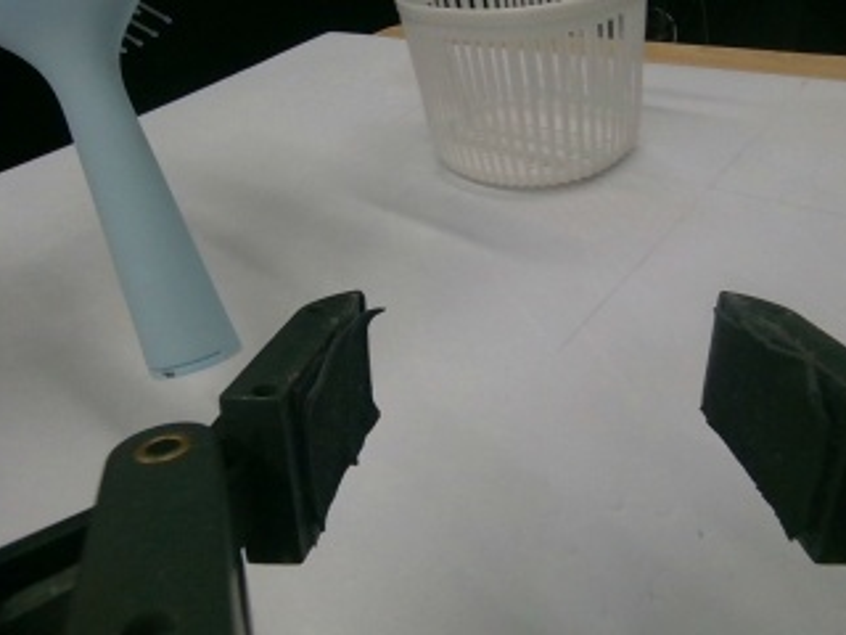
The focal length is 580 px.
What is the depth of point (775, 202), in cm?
27.3
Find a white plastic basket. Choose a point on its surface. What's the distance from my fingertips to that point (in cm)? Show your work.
Where the fingertips would meet: at (539, 350), depth ≈ 11.2 cm
White plastic basket: at (527, 64), depth ≈ 26.1 cm
Ahead = object depth − fingertip depth = 26.1 − 11.2 = 14.9 cm
Right of the fingertips ≈ 0.7 cm
Down from the fingertips ≈ -12.1 cm
Distance = √(ahead² + right² + down²) = √(14.9² + 0.7² + (-12.1)²) = 19.2 cm
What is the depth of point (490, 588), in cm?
15.9
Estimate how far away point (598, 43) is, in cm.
26.5
